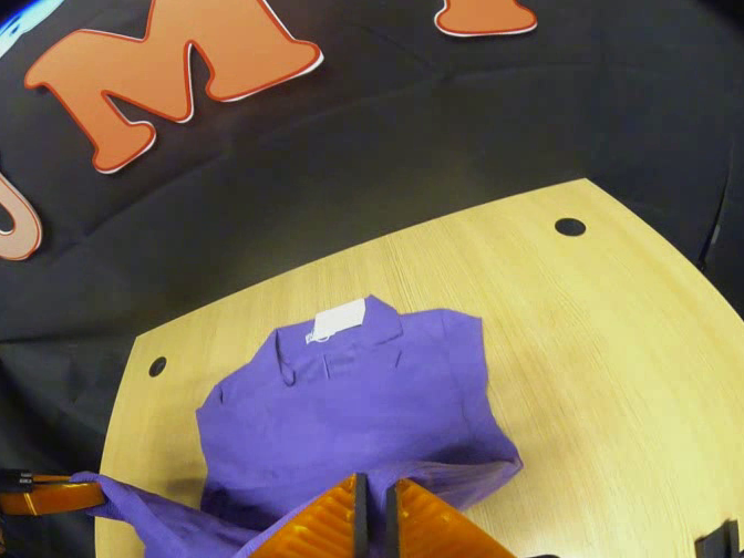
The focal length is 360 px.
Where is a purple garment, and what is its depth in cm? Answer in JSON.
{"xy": [363, 400], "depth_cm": 42.5}
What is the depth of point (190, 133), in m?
0.361
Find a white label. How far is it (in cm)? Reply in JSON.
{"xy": [343, 317], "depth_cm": 52.9}
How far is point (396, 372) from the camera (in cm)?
43.6
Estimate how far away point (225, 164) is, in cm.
42.6
